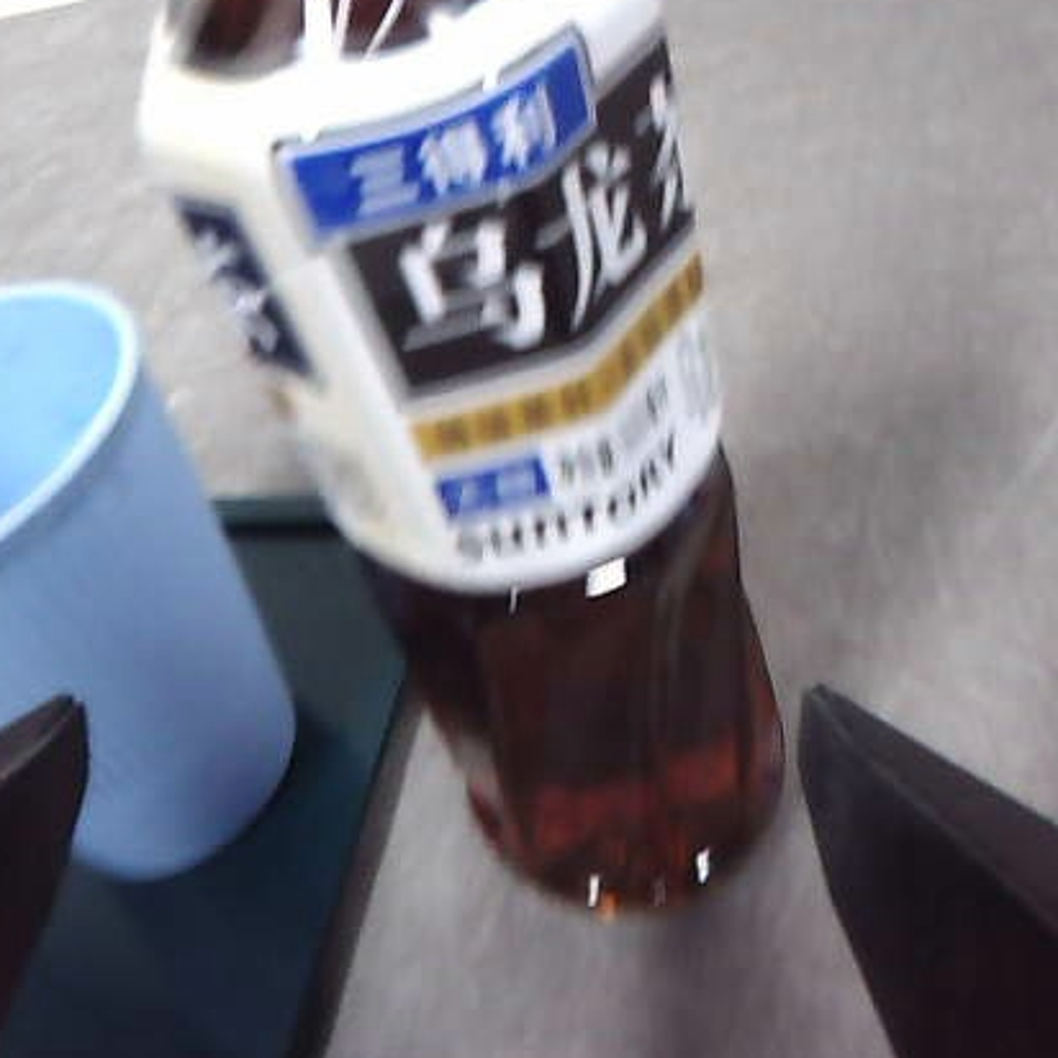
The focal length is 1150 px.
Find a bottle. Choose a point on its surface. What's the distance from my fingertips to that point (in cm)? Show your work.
Where the fingertips would meet: at (451, 728), depth ~ 12.3 cm
Bottle: at (412, 119), depth ~ 11.4 cm
Forward = object depth - fingertip depth = 11.4 - 12.3 = -0.9 cm
Right of the fingertips ~ -0.4 cm
Down from the fingertips ~ -6.2 cm
Distance = sqrt(forward**2 + right**2 + down**2) = sqrt((-0.9)**2 + (-0.4)**2 + (-6.2)**2) = 6.3 cm
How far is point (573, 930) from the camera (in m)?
0.222
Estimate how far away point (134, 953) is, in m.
0.239
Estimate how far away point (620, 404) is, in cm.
14.0
